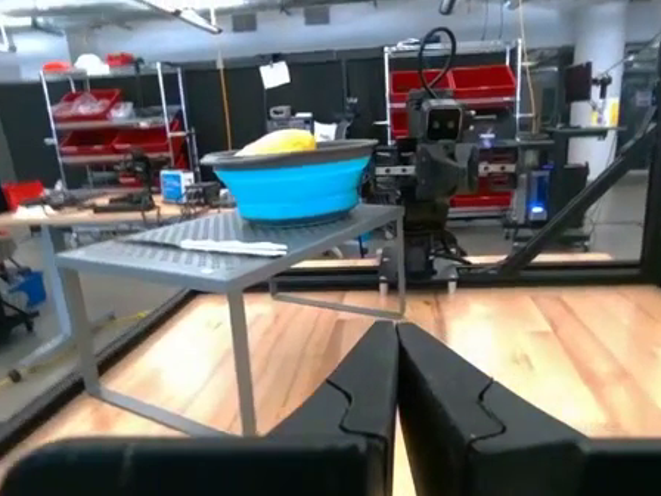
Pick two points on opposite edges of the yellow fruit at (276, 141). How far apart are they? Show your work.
Actual size ≈ 7.6 cm
Opposite edges: (249, 144), (315, 138)
Size in pixels = √((315 - 249)² + (144 - 138)²) = 66 px
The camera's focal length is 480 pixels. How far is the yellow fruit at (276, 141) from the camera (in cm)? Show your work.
Distance from the camera = focal length · actual size / size in pixels = 480 · 7.6 / 66 = 55.3 cm
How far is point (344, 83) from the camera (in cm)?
411.9
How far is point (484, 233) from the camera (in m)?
4.18
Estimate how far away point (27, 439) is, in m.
0.42
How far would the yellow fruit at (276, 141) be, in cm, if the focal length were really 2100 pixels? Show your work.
Distance from the camera = focal length · actual size / size in pixels = 2100 · 7.6 / 66 = 241.8 cm
